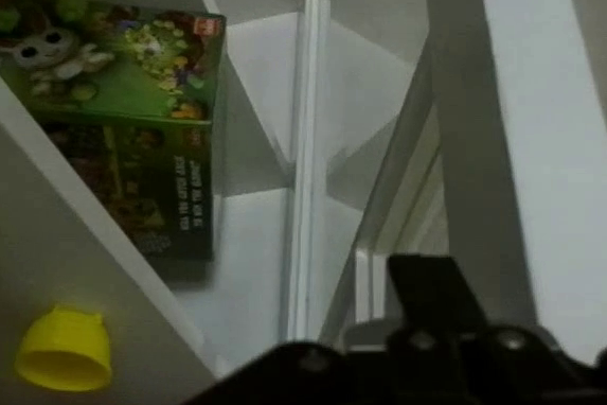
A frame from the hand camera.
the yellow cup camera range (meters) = 0.446
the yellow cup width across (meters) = 0.052
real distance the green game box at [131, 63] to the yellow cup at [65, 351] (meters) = 0.243
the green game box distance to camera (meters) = 0.594
